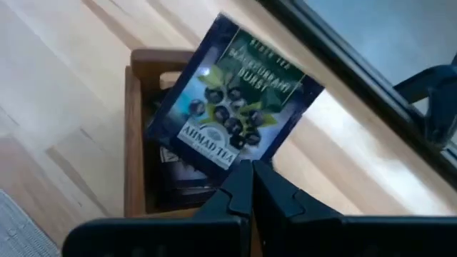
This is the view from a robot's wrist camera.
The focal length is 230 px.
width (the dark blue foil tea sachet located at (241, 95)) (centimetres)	6.3
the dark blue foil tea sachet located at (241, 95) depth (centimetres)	11.9
